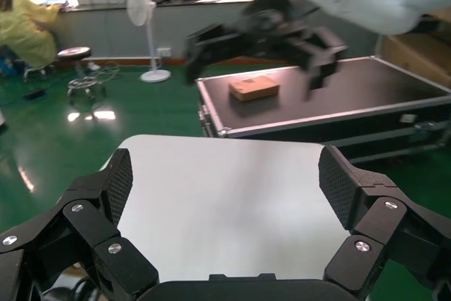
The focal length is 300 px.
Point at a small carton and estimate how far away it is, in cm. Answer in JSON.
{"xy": [253, 87], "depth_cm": 158.6}
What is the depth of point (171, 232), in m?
0.57
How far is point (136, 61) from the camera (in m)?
3.36
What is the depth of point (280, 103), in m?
1.51
